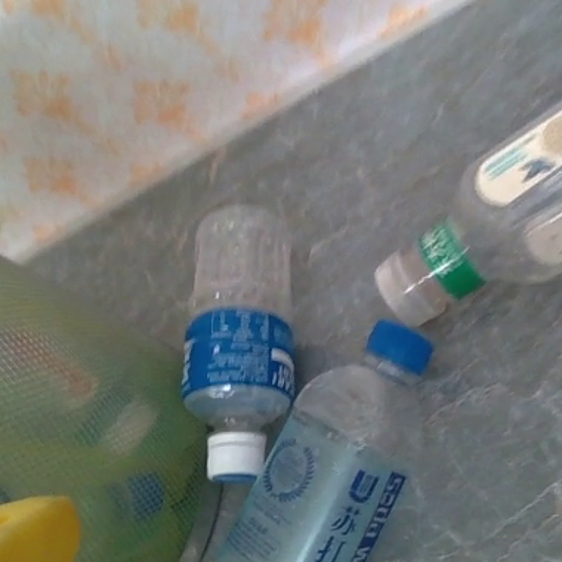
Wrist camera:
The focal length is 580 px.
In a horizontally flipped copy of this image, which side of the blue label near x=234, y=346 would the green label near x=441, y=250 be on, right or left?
Left.

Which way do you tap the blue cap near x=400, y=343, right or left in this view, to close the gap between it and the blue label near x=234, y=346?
Left.

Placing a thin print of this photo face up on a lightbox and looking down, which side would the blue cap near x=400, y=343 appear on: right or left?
Right.

